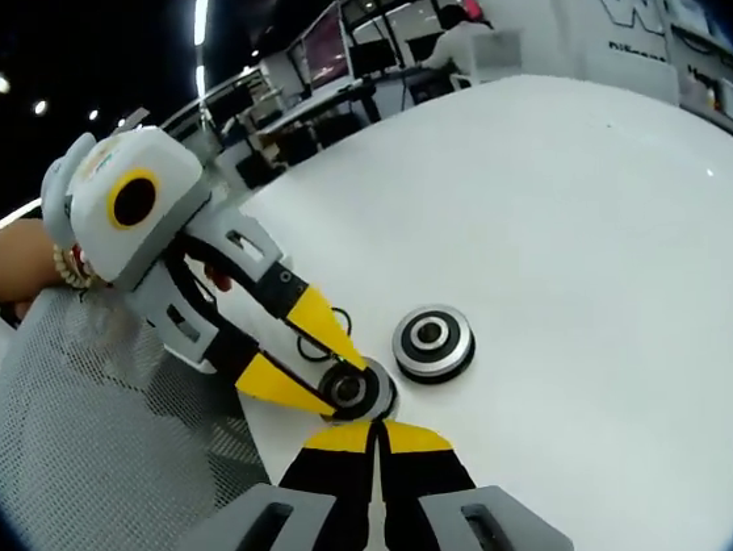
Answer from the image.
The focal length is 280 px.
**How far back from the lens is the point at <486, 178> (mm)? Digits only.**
264

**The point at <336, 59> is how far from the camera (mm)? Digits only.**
550

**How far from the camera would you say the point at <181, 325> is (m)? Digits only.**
0.124

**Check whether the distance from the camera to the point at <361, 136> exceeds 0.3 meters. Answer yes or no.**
Yes

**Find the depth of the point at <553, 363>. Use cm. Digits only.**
11.7

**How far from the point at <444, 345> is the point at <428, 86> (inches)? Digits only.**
85.8

